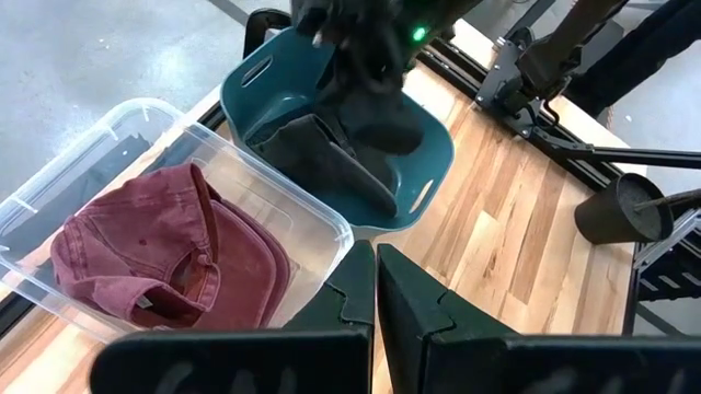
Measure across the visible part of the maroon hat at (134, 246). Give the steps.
Physical size ≈ 21.3 cm
Edge pixels: (52, 246), (280, 246)
Size in the image = 280 − 52 = 228 px
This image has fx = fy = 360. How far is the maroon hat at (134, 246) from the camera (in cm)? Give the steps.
Depth = focal length × physical size ÷ size in the image = 360 × 21.3 ÷ 228 = 33.6 cm
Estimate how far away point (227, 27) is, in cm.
161.0
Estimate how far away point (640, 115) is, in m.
2.37
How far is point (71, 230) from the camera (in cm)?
30.0
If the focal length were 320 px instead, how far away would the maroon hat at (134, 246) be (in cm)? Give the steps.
Depth = focal length × physical size ÷ size in the image = 320 × 21.3 ÷ 228 = 29.9 cm
